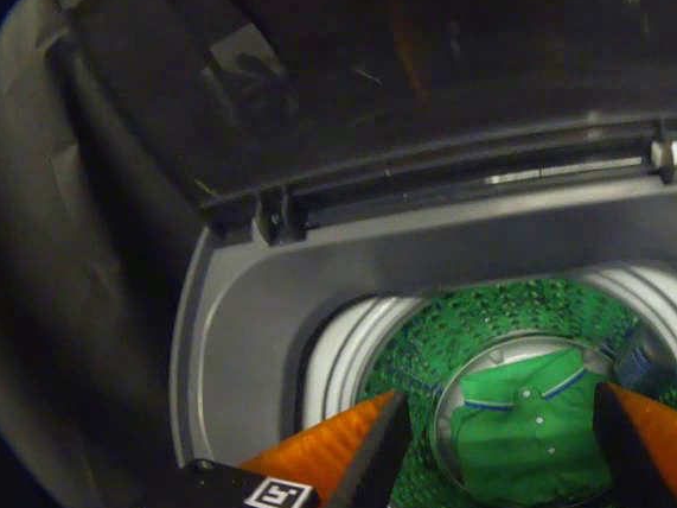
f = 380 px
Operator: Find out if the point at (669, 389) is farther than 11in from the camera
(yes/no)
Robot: no
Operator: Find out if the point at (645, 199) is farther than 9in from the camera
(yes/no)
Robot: no
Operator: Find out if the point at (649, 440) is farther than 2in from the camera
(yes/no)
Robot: yes
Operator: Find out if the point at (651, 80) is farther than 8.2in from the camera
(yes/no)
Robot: no
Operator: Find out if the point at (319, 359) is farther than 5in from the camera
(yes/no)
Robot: yes
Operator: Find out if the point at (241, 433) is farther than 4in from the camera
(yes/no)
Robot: yes
